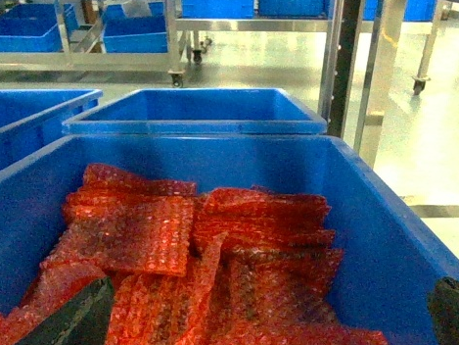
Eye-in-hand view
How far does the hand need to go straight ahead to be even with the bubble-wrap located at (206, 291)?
roughly 162 mm
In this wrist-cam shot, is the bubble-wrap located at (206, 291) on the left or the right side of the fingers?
left
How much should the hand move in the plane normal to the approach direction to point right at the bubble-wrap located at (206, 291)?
32 mm to the left, 153 mm down
